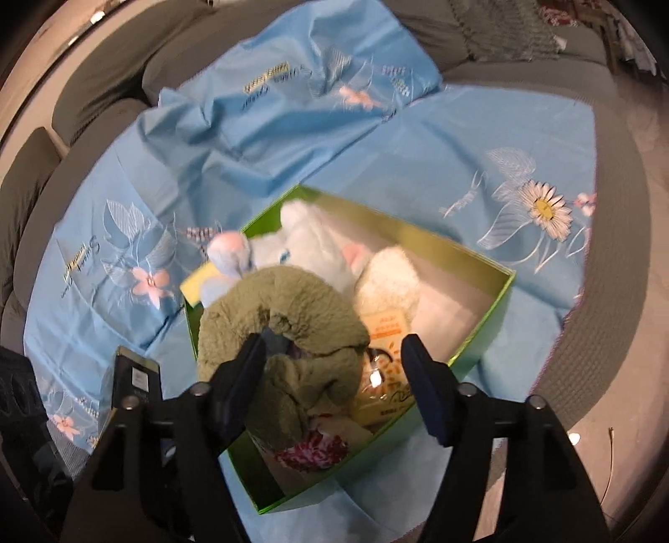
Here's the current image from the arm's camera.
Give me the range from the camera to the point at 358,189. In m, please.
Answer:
Looks like 0.346m.
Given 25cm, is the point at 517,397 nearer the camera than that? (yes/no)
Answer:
Yes
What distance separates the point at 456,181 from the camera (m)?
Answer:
Maybe 0.260m.
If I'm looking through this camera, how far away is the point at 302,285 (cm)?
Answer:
I'd estimate 11.8cm.
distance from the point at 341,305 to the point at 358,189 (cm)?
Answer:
26.3cm or so.
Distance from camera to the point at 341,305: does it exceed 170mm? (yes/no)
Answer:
No
